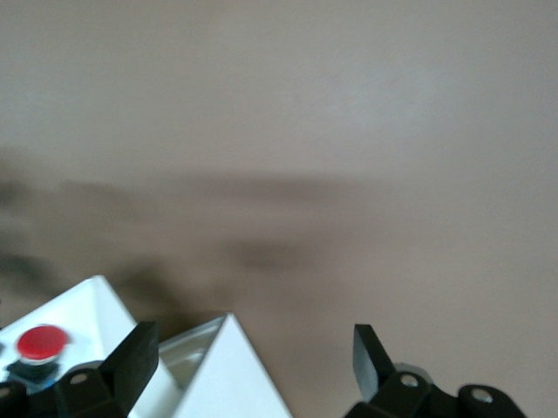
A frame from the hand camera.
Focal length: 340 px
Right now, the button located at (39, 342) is 254 millimetres from the gripper tips.
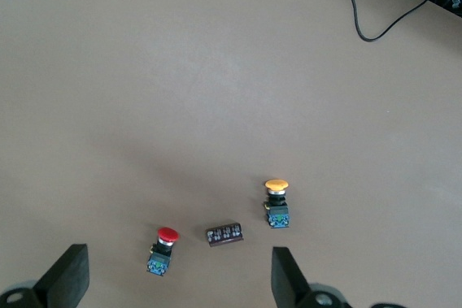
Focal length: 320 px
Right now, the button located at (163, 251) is 417 millimetres from the gripper tips.
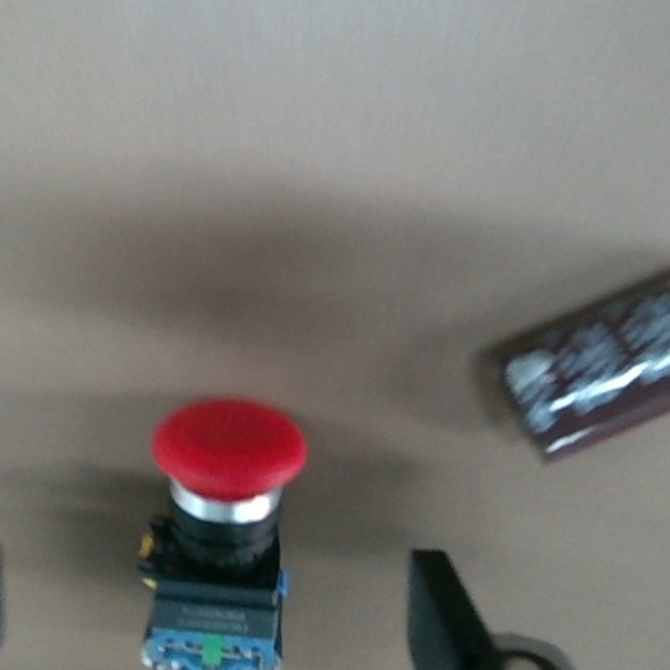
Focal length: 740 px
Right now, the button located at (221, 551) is 21 millimetres from the gripper tips.
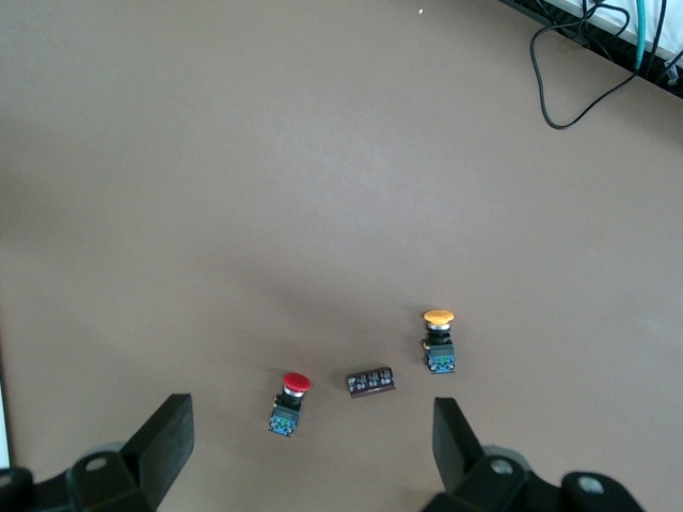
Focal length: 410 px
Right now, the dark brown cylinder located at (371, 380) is 404 millimetres from the gripper tips.
